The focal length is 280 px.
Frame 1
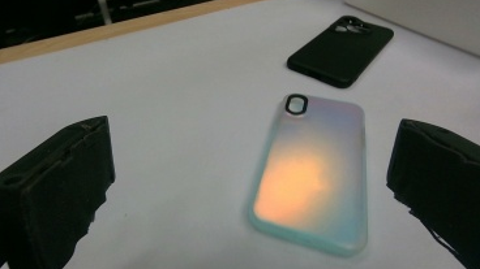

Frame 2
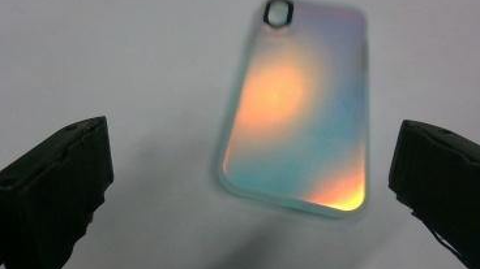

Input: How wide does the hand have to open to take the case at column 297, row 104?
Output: Approximately 3.1 in
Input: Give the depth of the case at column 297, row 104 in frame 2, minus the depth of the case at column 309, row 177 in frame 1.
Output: -1.7 in
